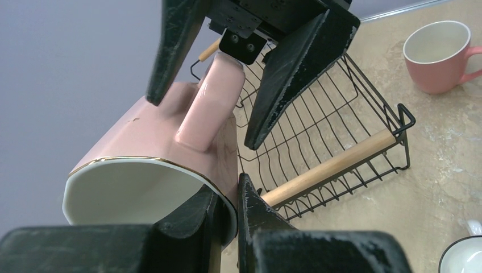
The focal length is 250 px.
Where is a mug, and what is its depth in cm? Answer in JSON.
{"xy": [439, 51], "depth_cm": 42.0}
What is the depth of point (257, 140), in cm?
13.0
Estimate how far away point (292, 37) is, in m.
0.153
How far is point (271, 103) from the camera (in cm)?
12.8
